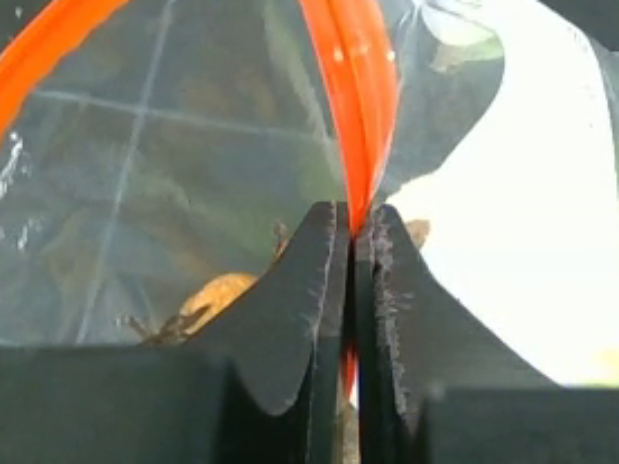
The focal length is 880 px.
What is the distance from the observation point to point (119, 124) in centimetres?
38.8

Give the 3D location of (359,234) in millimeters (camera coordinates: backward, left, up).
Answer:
(-130, -7, 0)

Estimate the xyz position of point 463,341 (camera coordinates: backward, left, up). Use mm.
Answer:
(-91, -16, -11)

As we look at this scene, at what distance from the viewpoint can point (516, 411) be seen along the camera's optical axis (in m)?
0.04

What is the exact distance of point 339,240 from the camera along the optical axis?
12.9cm

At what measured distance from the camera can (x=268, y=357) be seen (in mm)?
86

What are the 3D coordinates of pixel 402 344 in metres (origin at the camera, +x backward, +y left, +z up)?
(-0.089, -0.009, -0.011)

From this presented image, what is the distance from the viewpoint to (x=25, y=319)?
0.38 m

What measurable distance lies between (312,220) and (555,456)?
0.328ft

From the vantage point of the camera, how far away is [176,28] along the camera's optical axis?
1.289 feet

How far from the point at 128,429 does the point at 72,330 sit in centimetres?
35.0

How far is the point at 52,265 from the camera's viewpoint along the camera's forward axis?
381mm

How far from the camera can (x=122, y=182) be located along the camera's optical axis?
38.5 centimetres

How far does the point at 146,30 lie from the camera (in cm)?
39.3
